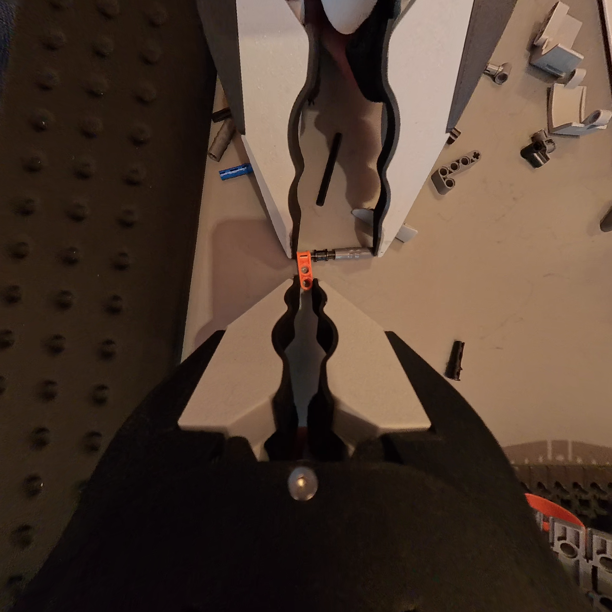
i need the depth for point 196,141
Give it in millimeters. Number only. 145
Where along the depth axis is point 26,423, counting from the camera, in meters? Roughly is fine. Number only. 0.12
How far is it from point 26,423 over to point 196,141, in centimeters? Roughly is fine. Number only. 16
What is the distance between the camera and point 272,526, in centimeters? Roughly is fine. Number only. 4
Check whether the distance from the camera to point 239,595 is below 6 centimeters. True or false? True
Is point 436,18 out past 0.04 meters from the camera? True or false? True
